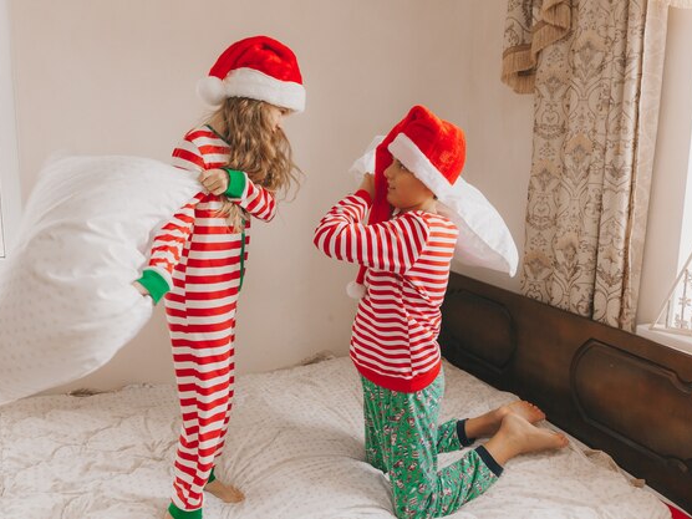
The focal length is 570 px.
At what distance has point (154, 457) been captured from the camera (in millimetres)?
1543

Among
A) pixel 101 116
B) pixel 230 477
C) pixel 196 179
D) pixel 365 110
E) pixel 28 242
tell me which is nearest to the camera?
pixel 28 242

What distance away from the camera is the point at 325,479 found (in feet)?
4.60

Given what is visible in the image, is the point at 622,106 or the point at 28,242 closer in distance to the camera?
the point at 28,242

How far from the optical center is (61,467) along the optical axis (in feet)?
4.78

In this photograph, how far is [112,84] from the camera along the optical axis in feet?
6.20

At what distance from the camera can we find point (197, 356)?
4.15 feet

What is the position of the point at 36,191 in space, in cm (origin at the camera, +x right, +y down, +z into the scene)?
(-61, -14, 111)

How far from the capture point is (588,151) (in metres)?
1.64

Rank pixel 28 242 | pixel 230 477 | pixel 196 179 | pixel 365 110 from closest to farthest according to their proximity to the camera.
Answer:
pixel 28 242 < pixel 196 179 < pixel 230 477 < pixel 365 110

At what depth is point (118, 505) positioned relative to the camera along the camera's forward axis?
130 centimetres

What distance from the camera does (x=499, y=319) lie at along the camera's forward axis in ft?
6.53

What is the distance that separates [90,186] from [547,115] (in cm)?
139

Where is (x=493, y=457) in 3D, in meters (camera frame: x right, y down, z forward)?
(0.37, 0.50, 1.43)

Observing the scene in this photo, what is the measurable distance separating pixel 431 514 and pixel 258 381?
0.92 metres

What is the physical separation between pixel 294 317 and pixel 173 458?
2.76ft

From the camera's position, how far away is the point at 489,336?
204cm

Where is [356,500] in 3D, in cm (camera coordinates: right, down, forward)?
(2, 57, 133)

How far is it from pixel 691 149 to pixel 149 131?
1.66 metres

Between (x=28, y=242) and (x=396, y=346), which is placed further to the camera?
(x=396, y=346)

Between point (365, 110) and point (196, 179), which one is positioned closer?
point (196, 179)

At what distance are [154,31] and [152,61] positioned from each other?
3.9 inches

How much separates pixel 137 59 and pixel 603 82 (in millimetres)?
1469
